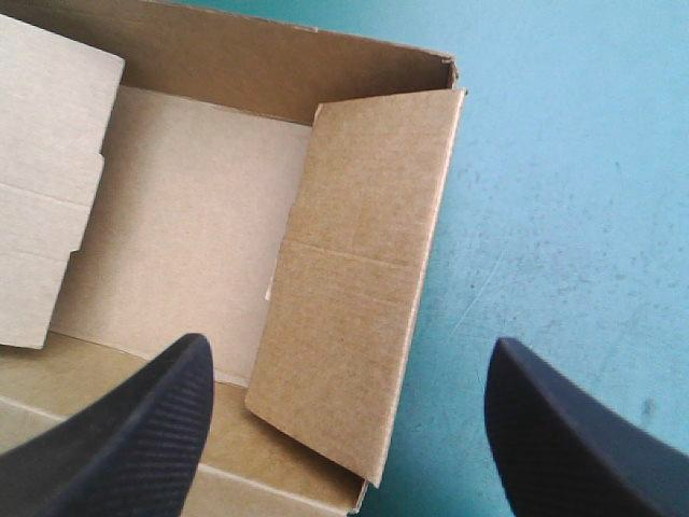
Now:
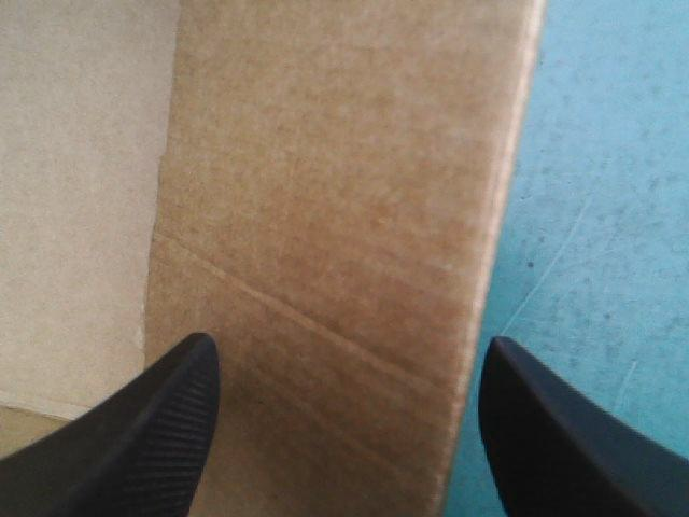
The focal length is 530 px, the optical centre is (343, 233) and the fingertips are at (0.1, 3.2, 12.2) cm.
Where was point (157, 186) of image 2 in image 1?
[287, 219]
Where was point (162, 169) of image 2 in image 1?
[292, 210]
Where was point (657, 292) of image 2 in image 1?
[541, 304]
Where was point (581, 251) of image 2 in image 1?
[500, 280]
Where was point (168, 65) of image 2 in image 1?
[300, 163]
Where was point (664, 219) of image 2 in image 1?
[544, 264]
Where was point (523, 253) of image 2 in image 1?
[468, 280]
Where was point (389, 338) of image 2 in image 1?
[398, 255]
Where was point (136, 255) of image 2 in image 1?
[269, 257]
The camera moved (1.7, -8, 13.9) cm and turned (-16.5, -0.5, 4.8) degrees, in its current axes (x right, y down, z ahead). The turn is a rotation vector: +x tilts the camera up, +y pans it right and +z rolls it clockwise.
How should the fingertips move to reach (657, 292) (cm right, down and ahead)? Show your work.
Same point in image 1: (541, 304)
Lens distortion: small
With the camera's turn undone = (541, 304) rotated by (16.5, 0.5, -4.8) degrees = (547, 133)
Parallax in y = 133 - 292 = -159 px
Pixels from centre = 133 - 233 = -100 px
Depth = (focal length · move down - pixels from centre · move ahead) / parallax = (530 · (-8) - (-100) · 13.9) / (-159) = (-4240 - (-1390)) / (-159) = -2850 / (-159) = 17.9 cm
Right of the camera = (x - centre x) · depth / focal length = (657 - 343) · 17.9 / 530 = 10.6 cm
Down from the camera = (y - centre y) · depth / focal length = (292 - 233) · 17.9 / 530 = 2.0 cm
From the fingertips = (right, down, depth) - fingertips = (10.6, 2.0, 17.9) - (0.1, 3.2, 12.2) = (10.5, -1.2, 5.7) cm
Between the fingers? no
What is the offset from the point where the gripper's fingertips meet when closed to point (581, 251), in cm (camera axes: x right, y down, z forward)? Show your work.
Same point in image 1: (500, 280)
Lens distortion: small
With the camera's turn undone = (500, 280) rotated by (16.5, 0.5, -4.8) degrees = (505, 112)
Parallax in y = 112 - 251 = -139 px
Pixels from centre = 112 - 233 = -121 px
Depth = (focal length · move down - pixels from centre · move ahead) / parallax = (530 · (-8) - (-121) · 13.9) / (-139) = (-4240 - (-1681.9)) / (-139) = -2558.1 / (-139) = 18.4 cm
Right of the camera = (x - centre x) · depth / focal length = (581 - 343) · 18.4 / 530 = 8.3 cm
Down from the camera = (y - centre y) · depth / focal length = (251 - 233) · 18.4 / 530 = 0.6 cm
From the fingertips = (right, down, depth) - fingertips = (8.3, 0.6, 18.4) - (0.1, 3.2, 12.2) = (8.2, -2.6, 6.2) cm
Between the fingers? no
